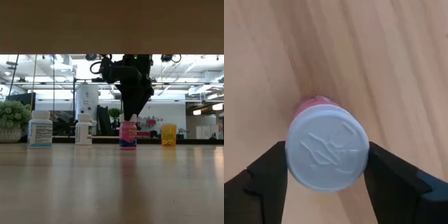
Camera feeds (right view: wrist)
Set the gripper width for the white cap near x=294, y=166: how wide is it?
1: 58 millimetres
2: 25 millimetres
3: 38 millimetres
3
Checking: how far is the white cap near x=294, y=166 from my camera right now?
1: 47 millimetres
2: 98 millimetres
2
